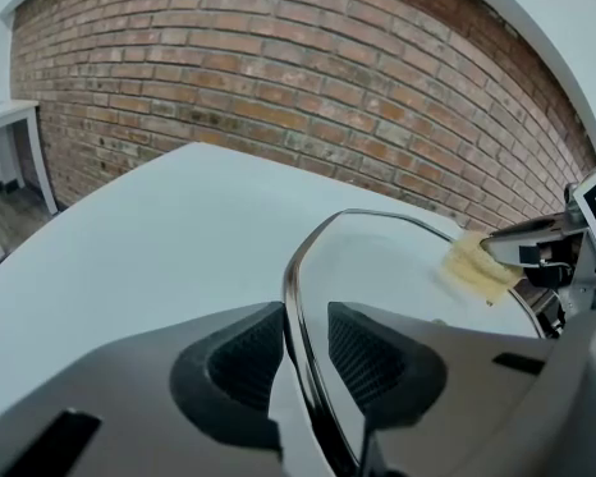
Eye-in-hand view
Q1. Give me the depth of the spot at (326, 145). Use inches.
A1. Roughly 20.3 inches

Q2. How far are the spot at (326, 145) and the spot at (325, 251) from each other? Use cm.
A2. Roughly 39.4 centimeters

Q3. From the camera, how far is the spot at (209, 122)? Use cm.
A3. Roughly 49.4 centimeters

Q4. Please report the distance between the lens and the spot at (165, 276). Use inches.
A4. Roughly 6.3 inches

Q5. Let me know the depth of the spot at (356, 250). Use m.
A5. Roughly 0.273 meters

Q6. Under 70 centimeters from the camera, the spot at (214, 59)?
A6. Yes

